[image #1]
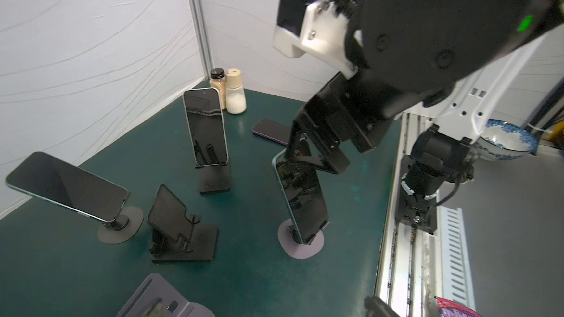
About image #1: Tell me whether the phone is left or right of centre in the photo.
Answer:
Left.
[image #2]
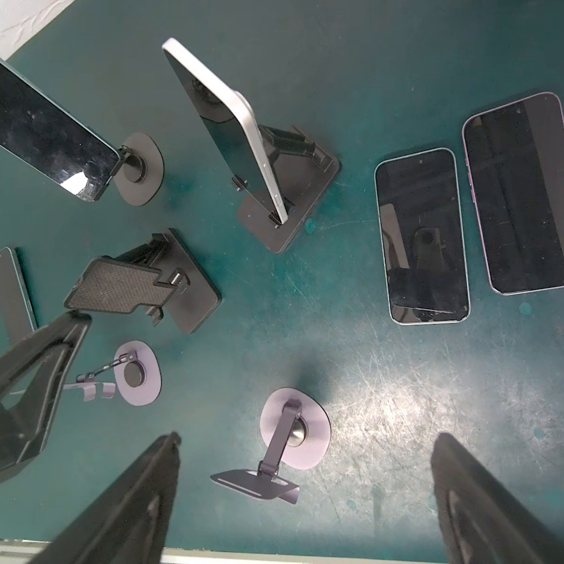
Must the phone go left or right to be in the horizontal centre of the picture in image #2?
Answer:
Left.
